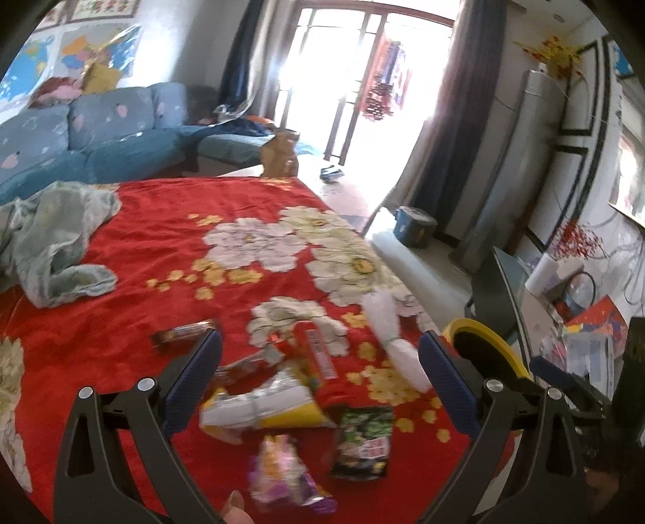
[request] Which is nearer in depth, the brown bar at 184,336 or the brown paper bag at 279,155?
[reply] brown bar
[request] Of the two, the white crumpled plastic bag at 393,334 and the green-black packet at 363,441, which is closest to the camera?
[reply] green-black packet
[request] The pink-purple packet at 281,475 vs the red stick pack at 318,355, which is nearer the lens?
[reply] pink-purple packet
